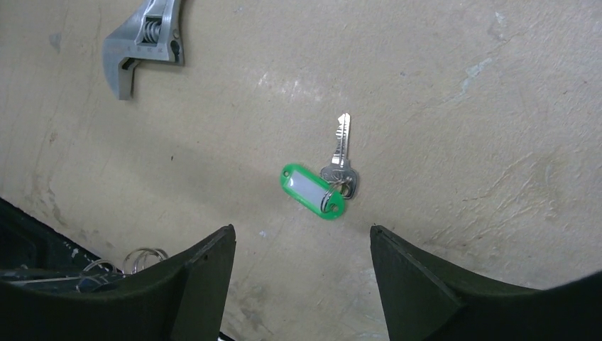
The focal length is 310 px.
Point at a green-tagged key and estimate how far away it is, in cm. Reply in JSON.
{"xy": [306, 186], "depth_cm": 20.0}
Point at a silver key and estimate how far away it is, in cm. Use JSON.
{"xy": [339, 170], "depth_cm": 19.4}
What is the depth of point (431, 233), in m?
0.18
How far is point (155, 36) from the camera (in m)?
0.22
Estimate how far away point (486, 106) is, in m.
0.16
